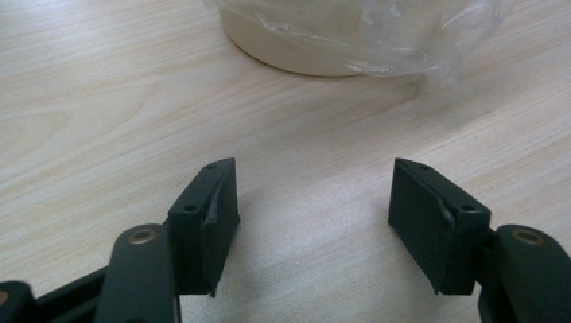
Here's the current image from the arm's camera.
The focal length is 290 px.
From the lens, the spot at (286, 229) is about 11.2 cm away.
From the lens, the spot at (302, 275) is about 10.3 cm away.
From the lens, the spot at (239, 292) is about 10.1 cm away.
From the lens, the spot at (28, 156) is about 13.2 cm away.
